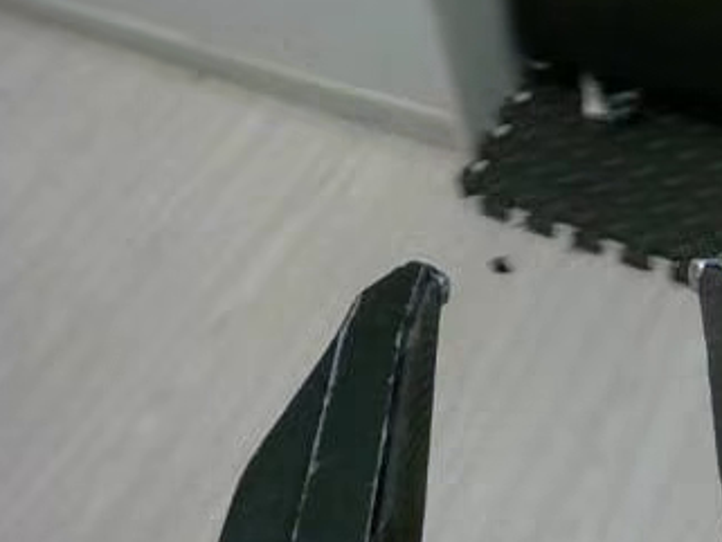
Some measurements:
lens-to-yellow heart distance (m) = yellow heart not found
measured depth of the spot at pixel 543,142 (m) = 0.977
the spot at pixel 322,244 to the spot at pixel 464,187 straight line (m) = 0.173
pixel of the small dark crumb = 500,266
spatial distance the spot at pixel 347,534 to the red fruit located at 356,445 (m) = not in the image
